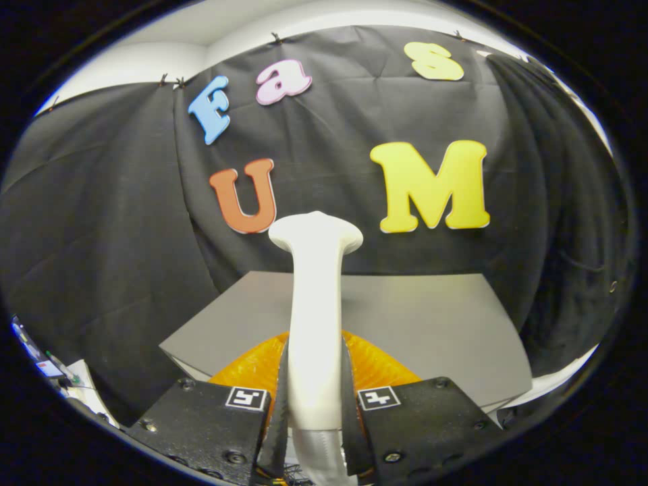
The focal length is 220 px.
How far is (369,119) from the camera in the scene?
557 millimetres

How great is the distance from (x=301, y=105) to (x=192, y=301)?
3.194ft

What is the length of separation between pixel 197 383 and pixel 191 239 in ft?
3.00

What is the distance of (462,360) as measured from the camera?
0.18 metres

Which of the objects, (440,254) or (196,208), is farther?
(196,208)

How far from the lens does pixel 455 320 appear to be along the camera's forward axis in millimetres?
255

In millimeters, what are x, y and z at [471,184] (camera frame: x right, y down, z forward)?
(458, -209, 535)

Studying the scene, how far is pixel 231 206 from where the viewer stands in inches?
30.71

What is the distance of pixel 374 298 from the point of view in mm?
349

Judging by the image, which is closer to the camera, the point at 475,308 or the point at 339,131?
the point at 475,308

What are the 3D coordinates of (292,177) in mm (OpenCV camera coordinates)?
(-103, -249, 689)

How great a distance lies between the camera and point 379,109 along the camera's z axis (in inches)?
21.11

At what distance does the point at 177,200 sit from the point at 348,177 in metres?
0.69

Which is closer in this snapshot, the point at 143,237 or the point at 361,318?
the point at 361,318

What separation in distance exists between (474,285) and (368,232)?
420 mm

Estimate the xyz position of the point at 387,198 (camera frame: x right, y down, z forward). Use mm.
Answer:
(195, -156, 640)

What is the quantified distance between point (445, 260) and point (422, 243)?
4.33 inches

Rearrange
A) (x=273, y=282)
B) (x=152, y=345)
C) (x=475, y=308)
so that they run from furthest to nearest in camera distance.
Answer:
(x=152, y=345) > (x=273, y=282) > (x=475, y=308)

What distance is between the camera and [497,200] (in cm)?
52.6

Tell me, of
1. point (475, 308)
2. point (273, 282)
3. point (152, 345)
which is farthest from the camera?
point (152, 345)

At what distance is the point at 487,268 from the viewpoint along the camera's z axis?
0.61 meters

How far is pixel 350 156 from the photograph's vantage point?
0.62m

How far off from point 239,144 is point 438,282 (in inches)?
31.43
